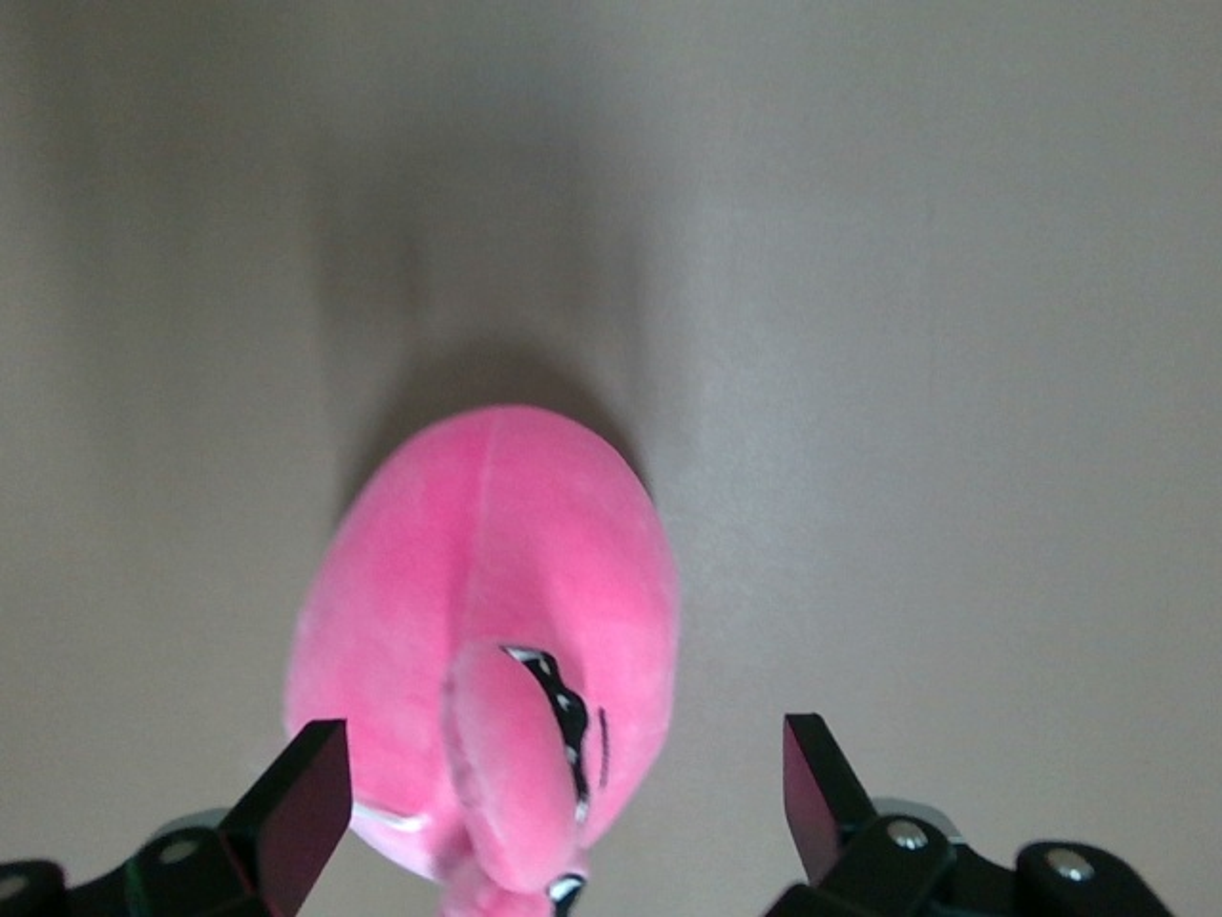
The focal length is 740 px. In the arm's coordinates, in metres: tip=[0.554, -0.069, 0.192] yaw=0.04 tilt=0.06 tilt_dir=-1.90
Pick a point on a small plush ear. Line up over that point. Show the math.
Small plush ear: pixel (510, 772)
Where the gripper would land: (584, 606)
Gap right in the picture ≈ -0.015 m
Gap up in the picture ≈ -0.020 m
Picture right, in the arm's axes = (cos(yaw), sin(yaw)) = (cos(0.04), sin(0.04)) = (0.999, 0.040)
Picture up, in the arm's axes = (-sin(yaw), cos(yaw)) = (-0.040, 0.999)
Move = gap right × picture right + gap up × picture up = -0.015 × (0.999, 0.040) + (-0.020) × (-0.040, 0.999) = (-0.014, -0.021) m
New position = tip + move = (0.554, -0.069) + (-0.014, -0.021) = (0.540, -0.090) m
Distance to move = √((-0.014)² + (-0.021)²) = 0.025 m
Already lined up (within 0.02 m)? 0.025 ≥ 0.02, so no
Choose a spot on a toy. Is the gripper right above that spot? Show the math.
Toy: pixel (489, 619)
Where the gripper would land: (584, 606)
Gap right in the picture ≈ -0.028 m
Gap up in the picture ≈ 0.001 m
Picture right, in the arm's axes = (cos(yaw), sin(yaw)) = (cos(0.04), sin(0.04)) = (0.999, 0.040)
Picture up, in the arm's axes = (-sin(yaw), cos(yaw)) = (-0.040, 0.999)
Move = gap right × picture right + gap up × picture up = -0.028 × (0.999, 0.040) + 0.001 × (-0.040, 0.999) = (-0.028, 0.000) m
New position = tip + move = (0.554, -0.069) + (-0.028, 0.000) = (0.526, -0.069) m
Distance to move = √((-0.028)² + 0.000²) = 0.028 m
Lined up (within 0.02 m)? 0.028 ≥ 0.02, so no
